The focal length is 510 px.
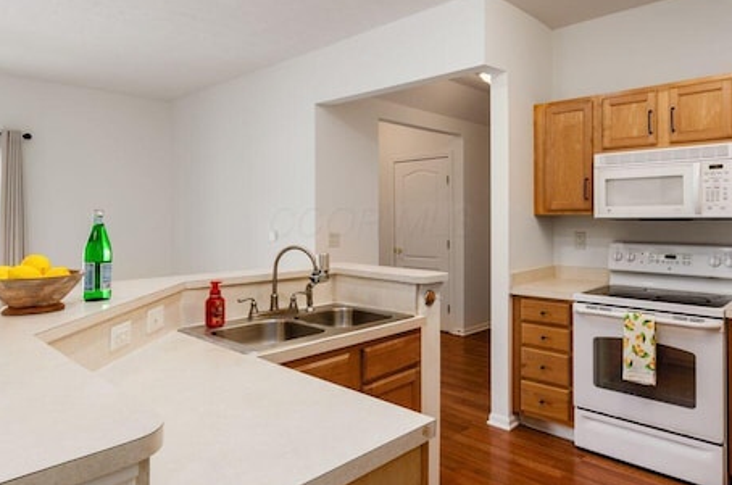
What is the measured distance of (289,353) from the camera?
1.85 m

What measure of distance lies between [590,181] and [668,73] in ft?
2.78

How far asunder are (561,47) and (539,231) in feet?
4.42

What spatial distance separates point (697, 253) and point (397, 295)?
179cm

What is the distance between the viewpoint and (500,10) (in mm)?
3033

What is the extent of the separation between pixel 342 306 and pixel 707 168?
2.03m

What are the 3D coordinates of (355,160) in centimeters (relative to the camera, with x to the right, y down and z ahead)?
(-9, -69, 425)

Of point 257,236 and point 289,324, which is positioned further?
point 257,236

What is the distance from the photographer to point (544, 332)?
3.06 meters

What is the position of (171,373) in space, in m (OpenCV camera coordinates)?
(-0.57, 0.38, 1.52)

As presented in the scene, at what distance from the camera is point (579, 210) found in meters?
3.18

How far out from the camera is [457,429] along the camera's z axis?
10.4 ft

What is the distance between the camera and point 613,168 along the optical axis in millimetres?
2969

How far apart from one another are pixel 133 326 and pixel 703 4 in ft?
11.5

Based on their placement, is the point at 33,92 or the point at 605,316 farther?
the point at 33,92

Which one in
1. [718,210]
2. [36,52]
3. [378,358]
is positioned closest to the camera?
[378,358]

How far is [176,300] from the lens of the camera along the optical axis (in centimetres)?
212

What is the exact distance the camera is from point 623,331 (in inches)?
105

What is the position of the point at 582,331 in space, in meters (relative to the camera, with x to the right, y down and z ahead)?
(1.21, 0.49, 2.84)

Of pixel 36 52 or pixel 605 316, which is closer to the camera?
pixel 605 316

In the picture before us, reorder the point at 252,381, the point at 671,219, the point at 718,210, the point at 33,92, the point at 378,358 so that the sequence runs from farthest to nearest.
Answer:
the point at 33,92 → the point at 671,219 → the point at 718,210 → the point at 378,358 → the point at 252,381

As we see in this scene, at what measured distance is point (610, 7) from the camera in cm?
320

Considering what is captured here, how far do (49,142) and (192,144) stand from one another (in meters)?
1.28
